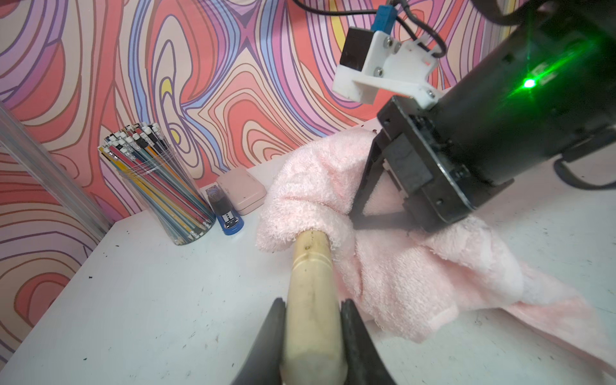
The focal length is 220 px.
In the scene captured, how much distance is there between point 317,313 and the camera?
2.98 inches

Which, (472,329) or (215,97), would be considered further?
(215,97)

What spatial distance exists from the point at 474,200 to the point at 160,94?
621mm

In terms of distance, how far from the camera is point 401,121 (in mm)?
109

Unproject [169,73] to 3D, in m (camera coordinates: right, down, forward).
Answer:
(-0.319, -0.247, 0.491)

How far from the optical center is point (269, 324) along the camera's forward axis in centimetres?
7.0

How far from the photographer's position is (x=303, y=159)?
0.172m

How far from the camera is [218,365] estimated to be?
0.705 ft

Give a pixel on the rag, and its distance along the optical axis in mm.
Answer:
[399, 273], 145 mm

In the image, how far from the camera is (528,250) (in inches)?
8.63

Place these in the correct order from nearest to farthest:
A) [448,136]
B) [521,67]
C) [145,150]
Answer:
[521,67]
[448,136]
[145,150]

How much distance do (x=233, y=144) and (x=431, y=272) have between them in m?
0.555

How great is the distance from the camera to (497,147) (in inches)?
4.04

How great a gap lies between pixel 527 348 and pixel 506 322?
0.060ft

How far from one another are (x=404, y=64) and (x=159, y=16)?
54.6 cm

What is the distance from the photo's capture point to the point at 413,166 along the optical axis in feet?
0.351

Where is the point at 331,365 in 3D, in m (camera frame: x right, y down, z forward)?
(0.006, 0.047, 0.062)

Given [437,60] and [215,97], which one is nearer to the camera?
[437,60]
